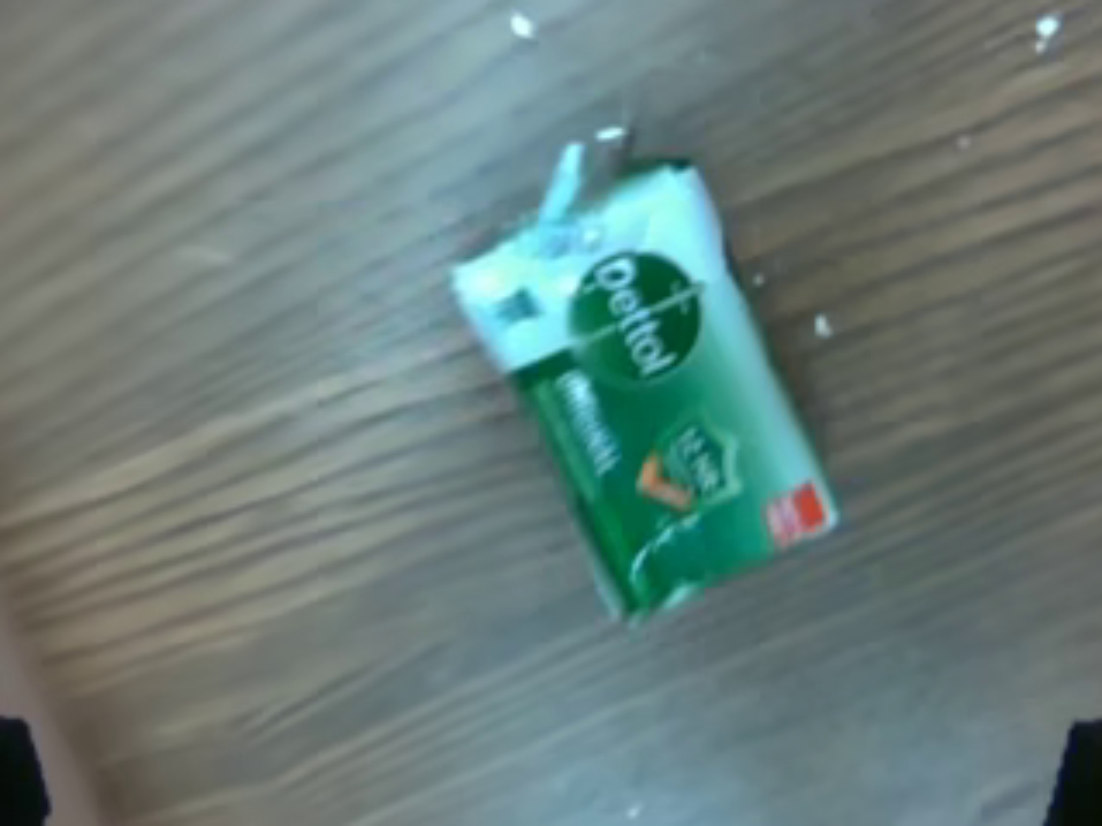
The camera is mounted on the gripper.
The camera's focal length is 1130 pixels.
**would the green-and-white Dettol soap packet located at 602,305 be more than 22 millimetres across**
yes

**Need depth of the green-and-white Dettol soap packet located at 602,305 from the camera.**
23.4 centimetres

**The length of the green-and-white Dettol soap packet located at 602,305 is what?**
9.1 centimetres

